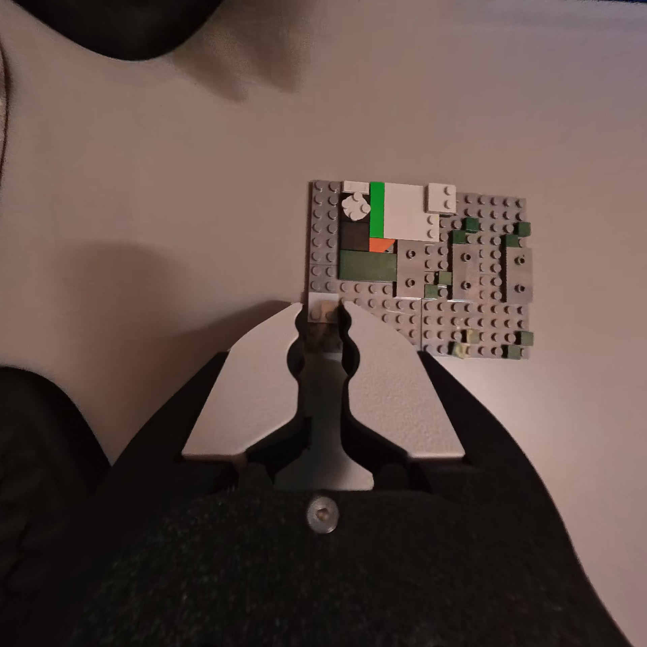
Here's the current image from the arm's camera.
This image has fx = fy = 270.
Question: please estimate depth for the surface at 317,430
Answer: 14.8 centimetres

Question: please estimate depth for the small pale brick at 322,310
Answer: 14.9 centimetres

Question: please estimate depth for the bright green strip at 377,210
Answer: 15.5 centimetres

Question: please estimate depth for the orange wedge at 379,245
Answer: 15.3 centimetres

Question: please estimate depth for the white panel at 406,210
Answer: 15.6 centimetres

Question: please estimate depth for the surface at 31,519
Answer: 11.7 centimetres

